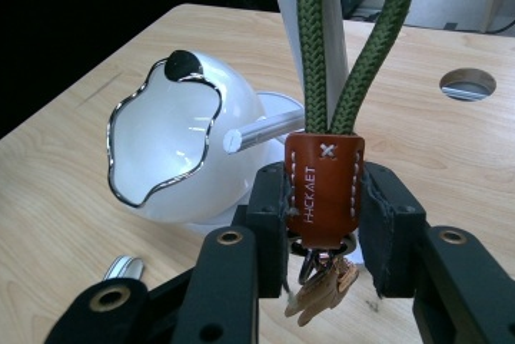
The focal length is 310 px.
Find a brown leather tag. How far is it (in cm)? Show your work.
Pixel: (324, 156)
Endpoints: (321, 248), (325, 135)
Size in pixels = √((325 - 321)² + (248 - 135)²) = 113 px
Real size ≈ 3.3 cm
Depth = focal length · real size / size in pixels = 310 · 3.3 / 113 = 9.1 cm
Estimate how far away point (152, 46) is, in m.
0.52
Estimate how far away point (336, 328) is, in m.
0.20
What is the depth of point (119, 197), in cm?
22.5
